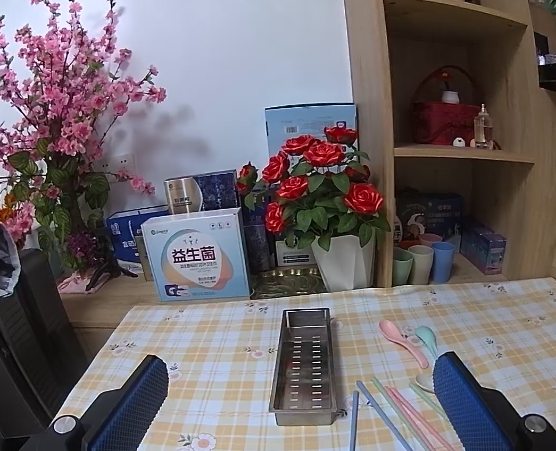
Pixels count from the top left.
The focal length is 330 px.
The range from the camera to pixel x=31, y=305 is 66.1 cm.
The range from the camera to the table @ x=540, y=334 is 51.0 cm.
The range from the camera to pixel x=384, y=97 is 64.4 cm.
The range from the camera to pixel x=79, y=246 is 103.2 cm.
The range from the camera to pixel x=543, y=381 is 38.5 cm.
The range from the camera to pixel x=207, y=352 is 62.0 cm.
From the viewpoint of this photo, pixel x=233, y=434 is 41.2 cm away.
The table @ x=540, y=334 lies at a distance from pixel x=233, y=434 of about 65.2 cm.
